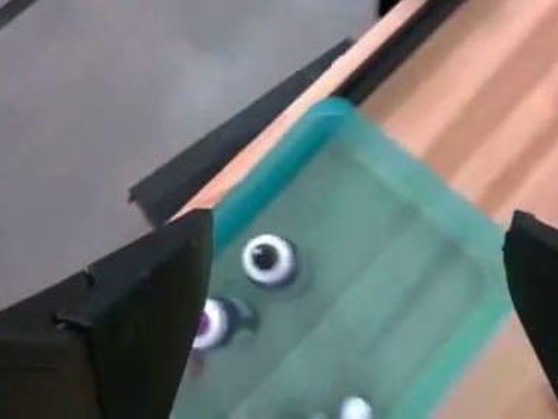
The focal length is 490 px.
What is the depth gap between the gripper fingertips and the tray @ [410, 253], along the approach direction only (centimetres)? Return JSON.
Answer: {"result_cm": 22.7}
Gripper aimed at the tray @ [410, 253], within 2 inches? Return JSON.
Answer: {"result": false}
